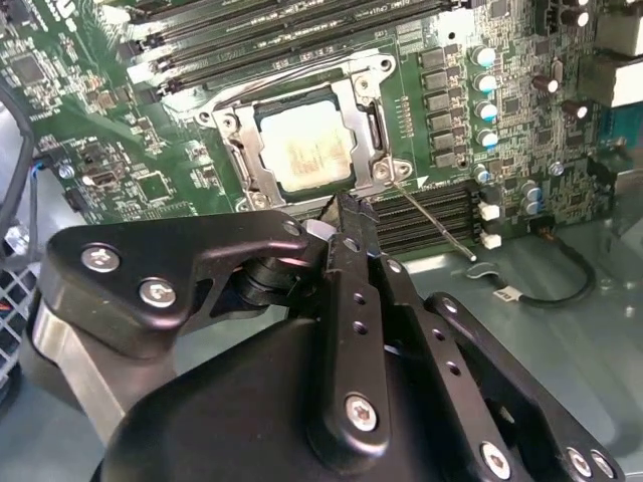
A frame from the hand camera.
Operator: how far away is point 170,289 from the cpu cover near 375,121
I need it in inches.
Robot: 6.2 inches
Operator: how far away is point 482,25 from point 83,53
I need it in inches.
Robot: 7.4 inches
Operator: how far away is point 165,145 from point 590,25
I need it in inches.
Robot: 8.4 inches
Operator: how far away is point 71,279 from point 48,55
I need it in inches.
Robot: 7.1 inches
